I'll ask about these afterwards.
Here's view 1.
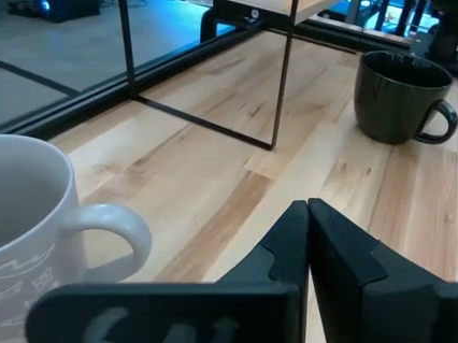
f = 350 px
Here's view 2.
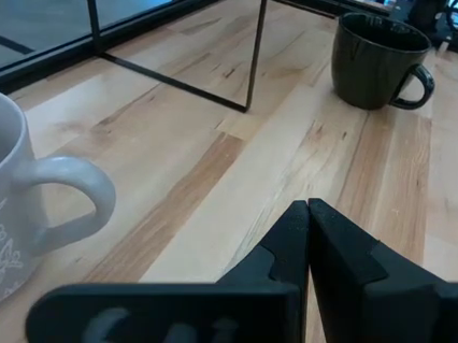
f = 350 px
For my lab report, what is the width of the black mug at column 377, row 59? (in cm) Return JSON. {"estimate_cm": 10.2}
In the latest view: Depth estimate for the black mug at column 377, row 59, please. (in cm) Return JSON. {"estimate_cm": 37.6}
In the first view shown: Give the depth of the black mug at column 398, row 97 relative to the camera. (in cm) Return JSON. {"estimate_cm": 38.4}
